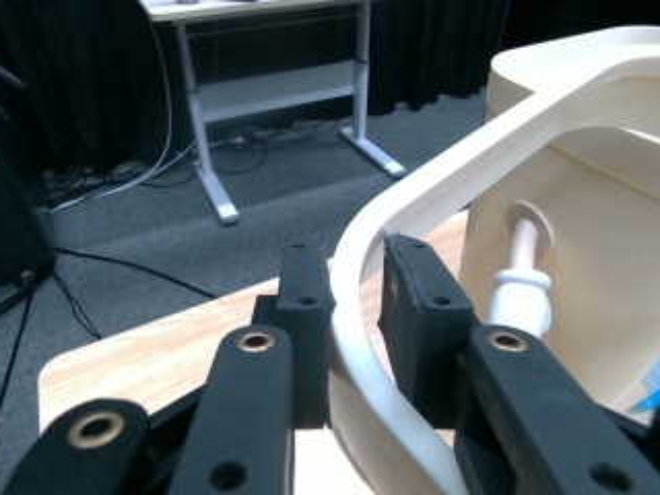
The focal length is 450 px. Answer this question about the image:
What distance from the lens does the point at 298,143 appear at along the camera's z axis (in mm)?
2161

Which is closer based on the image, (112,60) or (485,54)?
(112,60)

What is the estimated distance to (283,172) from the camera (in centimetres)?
194.9

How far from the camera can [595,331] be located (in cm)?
25.7

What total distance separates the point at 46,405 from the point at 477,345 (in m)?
0.473

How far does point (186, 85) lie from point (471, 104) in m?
1.600

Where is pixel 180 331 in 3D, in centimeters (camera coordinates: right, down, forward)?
(-16.5, 9.2, 48.6)

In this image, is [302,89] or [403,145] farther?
[403,145]

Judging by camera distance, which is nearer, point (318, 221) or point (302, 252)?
point (302, 252)

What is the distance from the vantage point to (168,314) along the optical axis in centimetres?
131.6

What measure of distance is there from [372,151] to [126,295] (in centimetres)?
121.0

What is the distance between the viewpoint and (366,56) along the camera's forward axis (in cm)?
191.1

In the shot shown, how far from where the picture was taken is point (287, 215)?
5.597ft

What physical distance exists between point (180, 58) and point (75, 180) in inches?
28.56

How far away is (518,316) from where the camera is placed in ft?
0.761

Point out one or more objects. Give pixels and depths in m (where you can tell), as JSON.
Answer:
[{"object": "bin", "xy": [617, 289], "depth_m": 0.240}, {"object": "ring", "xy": [450, 155]}]

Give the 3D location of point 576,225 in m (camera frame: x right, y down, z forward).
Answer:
(0.132, -0.012, 0.244)

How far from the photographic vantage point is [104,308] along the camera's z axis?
1.332 m
